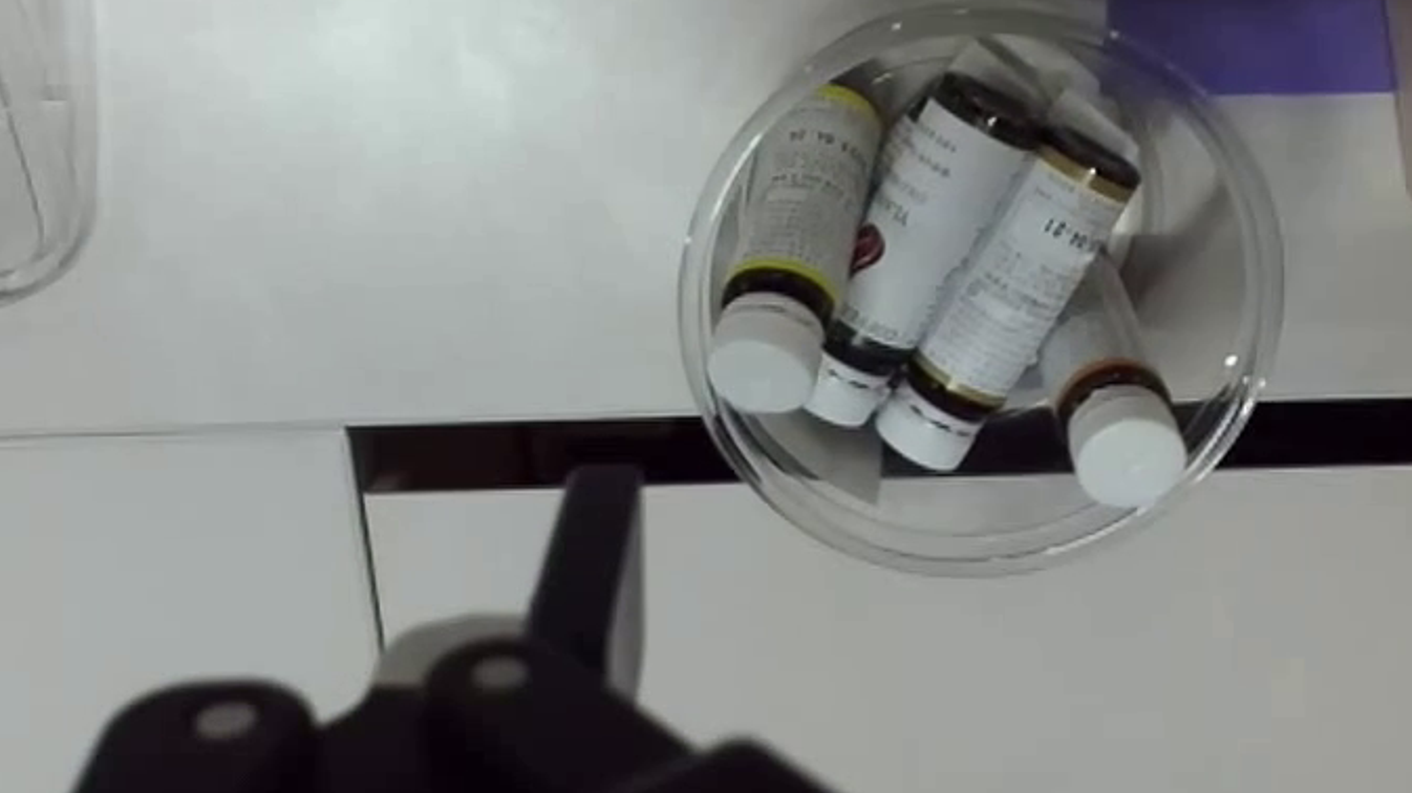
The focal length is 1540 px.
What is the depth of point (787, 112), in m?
0.35
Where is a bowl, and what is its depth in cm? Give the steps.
Position in the image: (922, 523)
Opposite edges: (980, 5), (980, 573)
Apparent size = 573 - 5 = 568 px
True size ≈ 12.8 cm
Depth = focal length · true size / apparent size = 1540 · 12.8 / 568 = 34.7 cm
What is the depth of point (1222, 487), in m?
0.40
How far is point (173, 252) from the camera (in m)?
0.38
